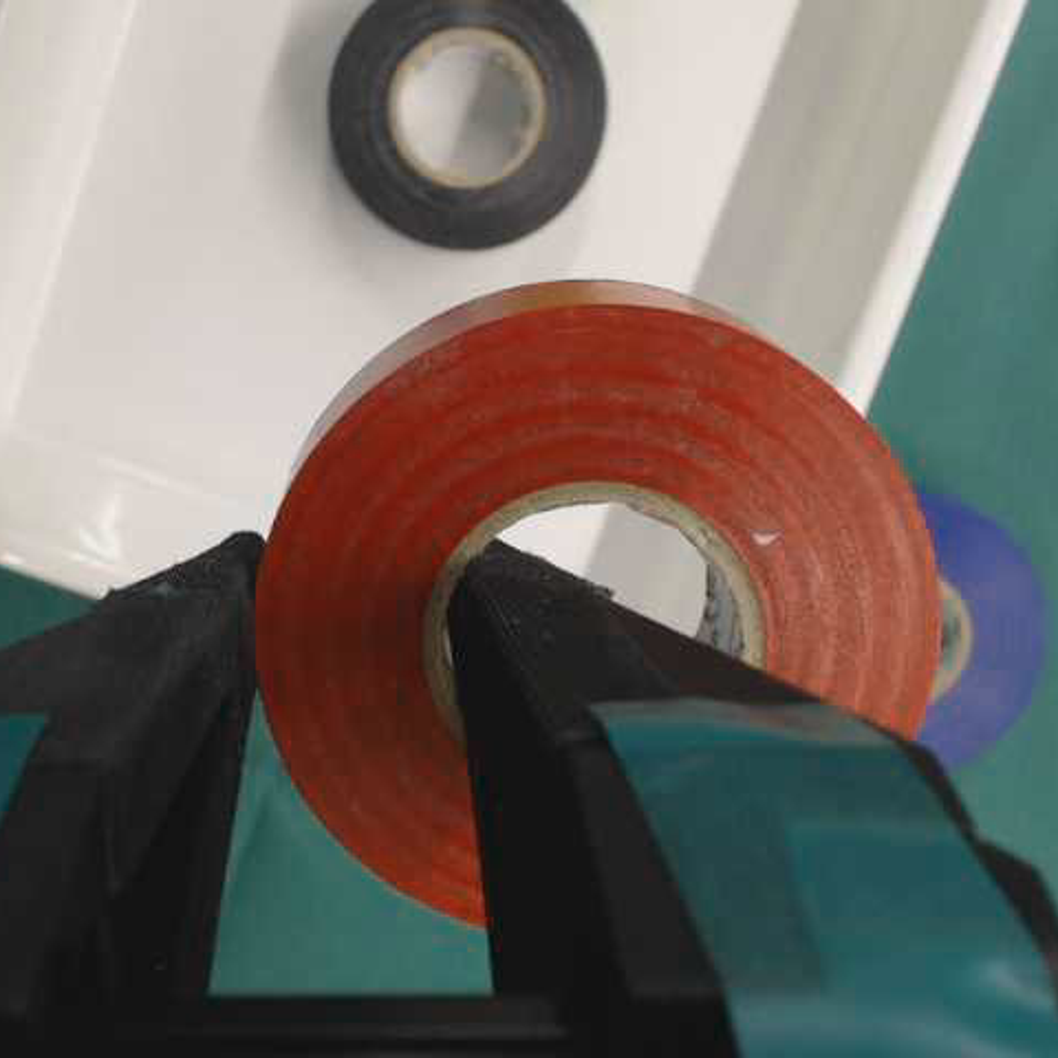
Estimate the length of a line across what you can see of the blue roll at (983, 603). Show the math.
Physical size ≈ 6.1 cm
Opposite edges: (983, 516), (983, 750)
Apparent size = 750 - 516 = 234 px
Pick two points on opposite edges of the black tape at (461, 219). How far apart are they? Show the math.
Physical size ≈ 6.6 cm
Opposite edges: (331, 124), (602, 124)
Apparent size = 602 - 331 = 271 px
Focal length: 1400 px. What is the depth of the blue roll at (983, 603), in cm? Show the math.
Depth = focal length · physical size / apparent size = 1400 · 6.1 / 234 = 36.5 cm
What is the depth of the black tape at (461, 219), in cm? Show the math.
Depth = focal length · physical size / apparent size = 1400 · 6.6 / 271 = 34.1 cm
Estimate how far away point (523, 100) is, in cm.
35.4
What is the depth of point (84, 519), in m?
0.360
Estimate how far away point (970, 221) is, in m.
0.360
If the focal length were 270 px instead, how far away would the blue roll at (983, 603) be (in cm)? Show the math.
Depth = focal length · physical size / apparent size = 270 · 6.1 / 234 = 7.0 cm
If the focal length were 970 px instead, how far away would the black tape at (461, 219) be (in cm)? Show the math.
Depth = focal length · physical size / apparent size = 970 · 6.6 / 271 = 23.6 cm
